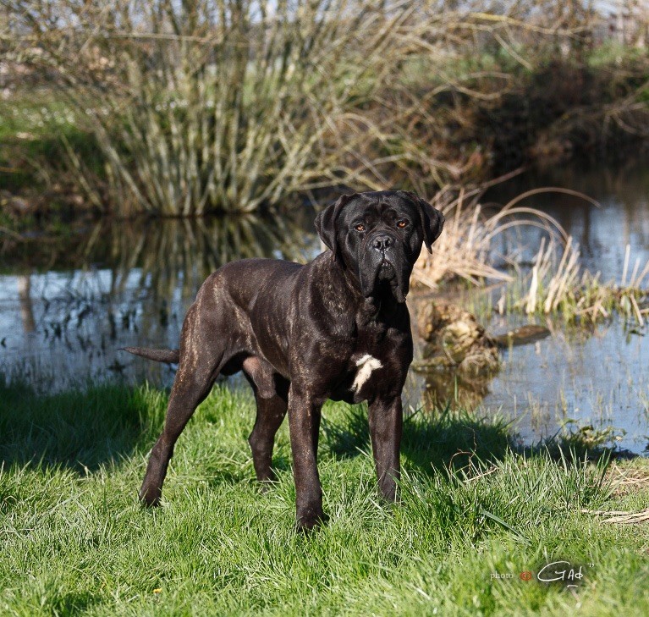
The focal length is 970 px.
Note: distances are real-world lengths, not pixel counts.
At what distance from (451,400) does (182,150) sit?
1299 cm

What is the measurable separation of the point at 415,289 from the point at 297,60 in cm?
781

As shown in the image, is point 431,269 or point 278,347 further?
point 431,269

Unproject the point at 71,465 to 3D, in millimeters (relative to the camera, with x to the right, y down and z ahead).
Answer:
(-1578, 982, 6031)

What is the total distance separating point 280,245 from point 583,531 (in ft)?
41.8

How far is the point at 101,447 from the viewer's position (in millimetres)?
6336

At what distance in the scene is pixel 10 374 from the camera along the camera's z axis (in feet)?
29.1

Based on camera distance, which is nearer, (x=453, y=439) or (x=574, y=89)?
(x=453, y=439)

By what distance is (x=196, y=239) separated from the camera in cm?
1805

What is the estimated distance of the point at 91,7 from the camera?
43.7 ft

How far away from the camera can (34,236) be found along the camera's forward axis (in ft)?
62.8

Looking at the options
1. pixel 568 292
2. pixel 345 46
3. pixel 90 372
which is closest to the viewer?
pixel 90 372

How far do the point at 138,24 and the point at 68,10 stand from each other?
2.94m

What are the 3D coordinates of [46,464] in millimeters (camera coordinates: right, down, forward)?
(-1707, 957, 5945)

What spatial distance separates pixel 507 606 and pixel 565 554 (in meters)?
0.50

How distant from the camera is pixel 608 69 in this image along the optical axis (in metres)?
27.8

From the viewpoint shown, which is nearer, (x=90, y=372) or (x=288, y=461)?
(x=288, y=461)

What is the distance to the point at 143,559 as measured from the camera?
438 cm

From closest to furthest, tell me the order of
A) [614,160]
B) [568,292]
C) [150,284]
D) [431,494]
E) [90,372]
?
[431,494]
[90,372]
[568,292]
[150,284]
[614,160]

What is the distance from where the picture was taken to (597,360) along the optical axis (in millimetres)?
8656

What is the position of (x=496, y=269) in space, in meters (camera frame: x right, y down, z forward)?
(2.38, -0.54, 13.42)

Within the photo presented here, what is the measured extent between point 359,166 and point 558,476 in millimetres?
16807

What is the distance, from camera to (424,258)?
40.7ft
